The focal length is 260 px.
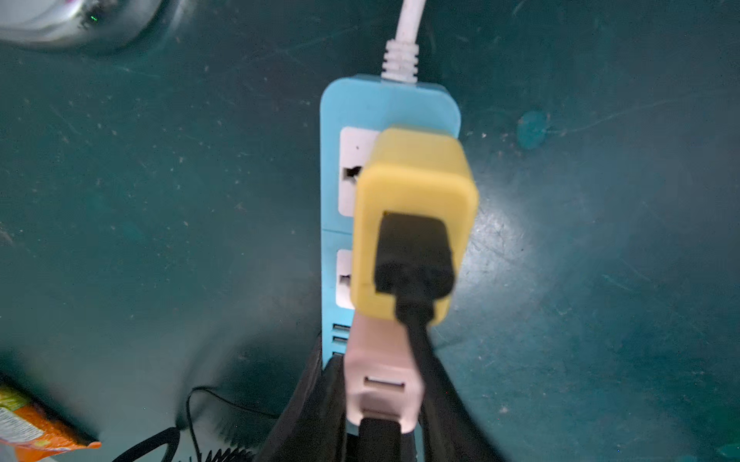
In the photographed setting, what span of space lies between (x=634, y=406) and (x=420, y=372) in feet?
0.76

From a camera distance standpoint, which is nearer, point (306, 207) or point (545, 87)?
point (545, 87)

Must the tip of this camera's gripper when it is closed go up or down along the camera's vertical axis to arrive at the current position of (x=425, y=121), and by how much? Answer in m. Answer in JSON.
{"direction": "up", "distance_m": 0.081}

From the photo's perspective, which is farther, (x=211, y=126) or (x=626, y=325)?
(x=626, y=325)

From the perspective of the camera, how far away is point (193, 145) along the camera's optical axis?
0.461 feet

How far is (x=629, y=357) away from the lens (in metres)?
0.17

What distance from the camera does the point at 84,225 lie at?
17.5 cm

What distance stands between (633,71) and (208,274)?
0.811 ft

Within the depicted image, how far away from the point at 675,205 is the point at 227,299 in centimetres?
26.5

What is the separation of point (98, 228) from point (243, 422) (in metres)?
0.22

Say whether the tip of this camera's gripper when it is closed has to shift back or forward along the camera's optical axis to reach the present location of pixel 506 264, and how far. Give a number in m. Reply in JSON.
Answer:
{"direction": "forward", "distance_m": 0.052}

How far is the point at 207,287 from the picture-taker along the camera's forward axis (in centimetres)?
18.7

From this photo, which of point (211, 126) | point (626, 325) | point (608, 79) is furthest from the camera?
point (626, 325)

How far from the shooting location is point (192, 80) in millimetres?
125

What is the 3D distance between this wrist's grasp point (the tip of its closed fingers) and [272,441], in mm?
70

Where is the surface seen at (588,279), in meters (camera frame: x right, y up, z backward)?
(0.119, -0.027, -0.145)

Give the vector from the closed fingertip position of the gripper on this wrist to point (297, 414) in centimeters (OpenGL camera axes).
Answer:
(-3.5, -2.8, -2.1)

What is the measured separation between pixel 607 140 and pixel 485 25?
0.07 m

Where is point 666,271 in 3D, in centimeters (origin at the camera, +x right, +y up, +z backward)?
(15.4, -2.2, -13.7)

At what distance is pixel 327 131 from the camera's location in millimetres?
85

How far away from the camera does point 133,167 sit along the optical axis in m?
0.15

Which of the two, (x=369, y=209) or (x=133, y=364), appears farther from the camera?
(x=133, y=364)

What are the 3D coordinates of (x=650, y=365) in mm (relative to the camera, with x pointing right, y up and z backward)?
(177, -83, -166)

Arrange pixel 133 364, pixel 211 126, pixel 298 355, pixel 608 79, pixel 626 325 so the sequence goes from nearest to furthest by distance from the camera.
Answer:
pixel 608 79
pixel 211 126
pixel 626 325
pixel 298 355
pixel 133 364

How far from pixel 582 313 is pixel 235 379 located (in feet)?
0.91

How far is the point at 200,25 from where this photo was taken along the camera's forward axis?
0.12m

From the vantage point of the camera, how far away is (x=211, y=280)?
183 millimetres
